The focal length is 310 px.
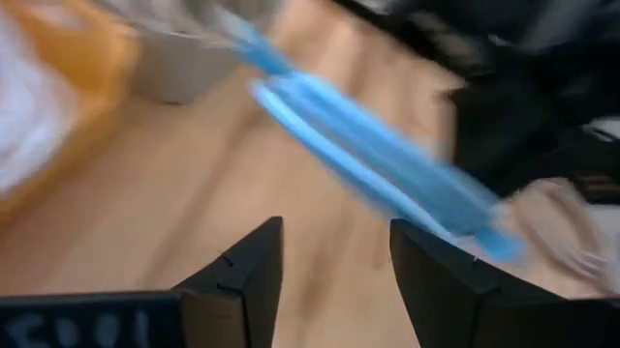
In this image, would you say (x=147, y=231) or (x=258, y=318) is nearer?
(x=258, y=318)

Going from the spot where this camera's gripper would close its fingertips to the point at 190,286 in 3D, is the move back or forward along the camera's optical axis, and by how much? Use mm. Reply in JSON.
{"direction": "back", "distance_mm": 47}

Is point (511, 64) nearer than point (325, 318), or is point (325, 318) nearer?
point (511, 64)

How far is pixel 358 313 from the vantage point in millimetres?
269

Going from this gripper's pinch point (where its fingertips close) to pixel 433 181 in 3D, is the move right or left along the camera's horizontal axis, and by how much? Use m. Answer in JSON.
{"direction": "right", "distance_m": 0.039}

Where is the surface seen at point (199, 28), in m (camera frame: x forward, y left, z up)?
(0.269, 0.098, 0.129)

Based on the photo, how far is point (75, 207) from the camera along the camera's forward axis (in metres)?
0.227

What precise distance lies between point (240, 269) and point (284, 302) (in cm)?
19.6

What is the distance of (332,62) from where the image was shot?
1.473 feet

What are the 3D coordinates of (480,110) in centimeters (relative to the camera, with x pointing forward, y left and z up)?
(16.7, -9.0, 3.6)

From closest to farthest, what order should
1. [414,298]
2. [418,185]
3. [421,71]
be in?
[414,298] → [418,185] → [421,71]

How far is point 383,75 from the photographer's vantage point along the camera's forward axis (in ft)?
1.591

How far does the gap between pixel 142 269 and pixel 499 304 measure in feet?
0.763

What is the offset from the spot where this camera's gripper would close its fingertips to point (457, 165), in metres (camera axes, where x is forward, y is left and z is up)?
(0.068, -0.072, 0.026)

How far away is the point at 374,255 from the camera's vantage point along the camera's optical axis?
0.305 m

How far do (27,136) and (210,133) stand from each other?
14.4cm

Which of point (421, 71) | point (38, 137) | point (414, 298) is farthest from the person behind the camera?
point (421, 71)

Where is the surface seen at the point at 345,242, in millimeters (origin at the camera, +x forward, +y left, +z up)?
(300, -31, -62)

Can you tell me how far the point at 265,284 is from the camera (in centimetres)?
7.5

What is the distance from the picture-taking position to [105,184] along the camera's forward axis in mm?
242

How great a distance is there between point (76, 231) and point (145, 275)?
0.189ft

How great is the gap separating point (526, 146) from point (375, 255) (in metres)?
0.176

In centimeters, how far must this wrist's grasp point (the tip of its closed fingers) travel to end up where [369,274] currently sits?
20.1

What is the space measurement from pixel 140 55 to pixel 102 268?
17.7cm

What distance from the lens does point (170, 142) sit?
283mm

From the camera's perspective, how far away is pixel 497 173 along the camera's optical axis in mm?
175

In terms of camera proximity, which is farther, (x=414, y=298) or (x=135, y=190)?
(x=135, y=190)
